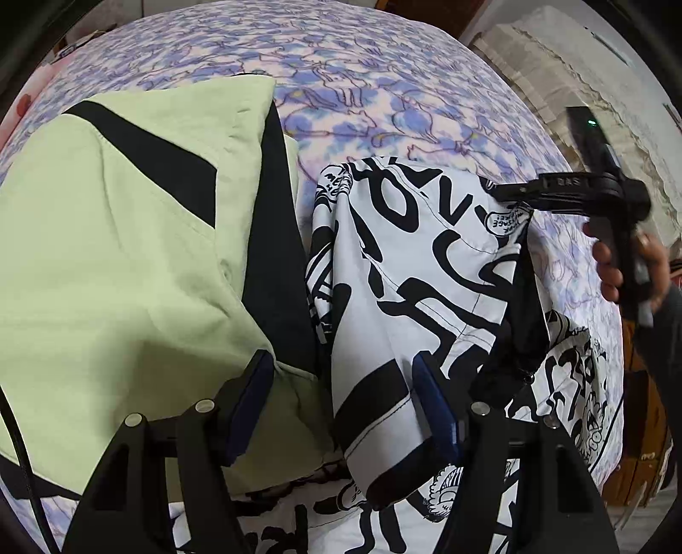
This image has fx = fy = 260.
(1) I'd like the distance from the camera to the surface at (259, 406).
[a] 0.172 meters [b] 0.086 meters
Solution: [b] 0.086 meters
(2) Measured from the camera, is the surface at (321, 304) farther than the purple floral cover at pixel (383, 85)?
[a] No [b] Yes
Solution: [a] No
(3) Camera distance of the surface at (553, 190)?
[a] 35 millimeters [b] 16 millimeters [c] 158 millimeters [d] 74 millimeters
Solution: [c] 158 millimeters
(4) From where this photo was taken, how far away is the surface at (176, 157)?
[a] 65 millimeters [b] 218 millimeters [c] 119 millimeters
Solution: [c] 119 millimeters
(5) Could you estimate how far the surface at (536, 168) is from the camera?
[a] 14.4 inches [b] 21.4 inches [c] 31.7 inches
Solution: [a] 14.4 inches
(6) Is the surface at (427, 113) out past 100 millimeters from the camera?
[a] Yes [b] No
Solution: [a] Yes
